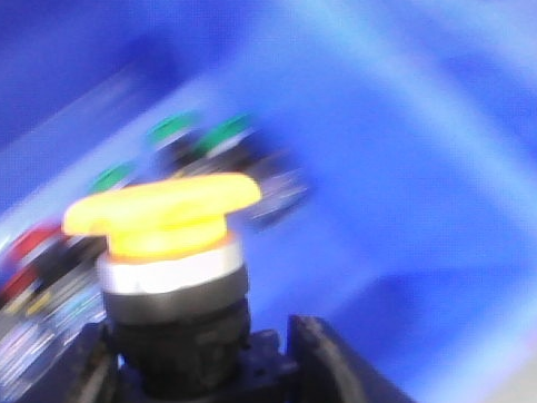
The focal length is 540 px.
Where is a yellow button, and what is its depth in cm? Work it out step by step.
Location: (163, 219)
Edges: (67, 234), (237, 209)
Size in pixels = sqrt((237 - 67)**2 + (234 - 209)**2) = 172 px
Physical size ~ 3.1 cm
Distance = focal length * physical size / size in pixels = 540 * 3.1 / 172 = 9.7 cm
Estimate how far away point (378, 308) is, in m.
0.36
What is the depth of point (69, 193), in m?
0.41
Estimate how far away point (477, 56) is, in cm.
25.8
